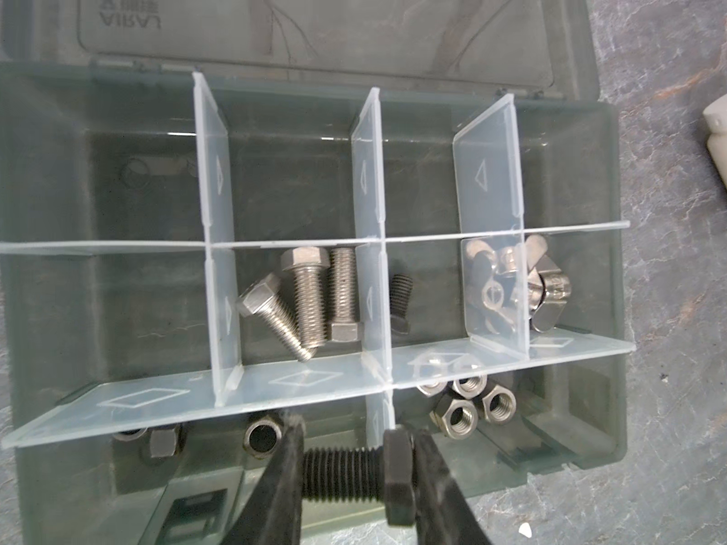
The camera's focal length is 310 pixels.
Of the spot at pixel <400, 449> and the spot at pixel <445, 88>, the more distant from the viewpoint is the spot at pixel <445, 88>.
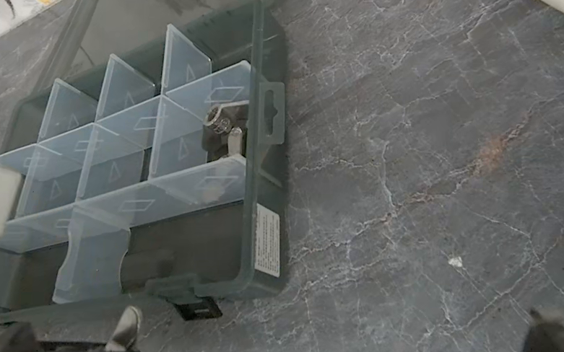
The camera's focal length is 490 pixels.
Of the spot at pixel <467, 318> and the spot at pixel <223, 33>, the more distant from the viewpoint is the spot at pixel <223, 33>.
